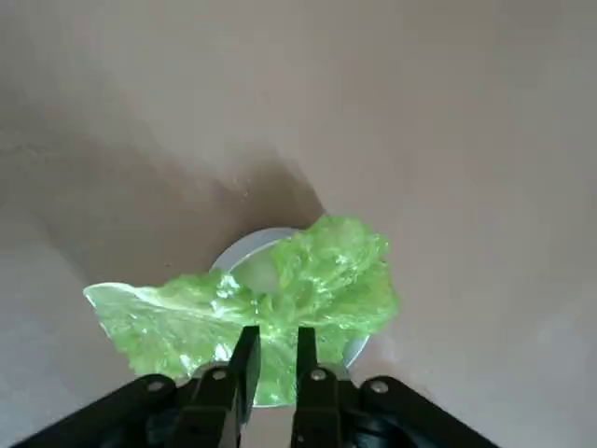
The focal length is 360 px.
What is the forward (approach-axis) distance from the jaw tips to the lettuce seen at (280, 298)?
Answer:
1.2 centimetres.
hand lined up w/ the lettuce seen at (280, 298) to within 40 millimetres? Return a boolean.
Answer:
True
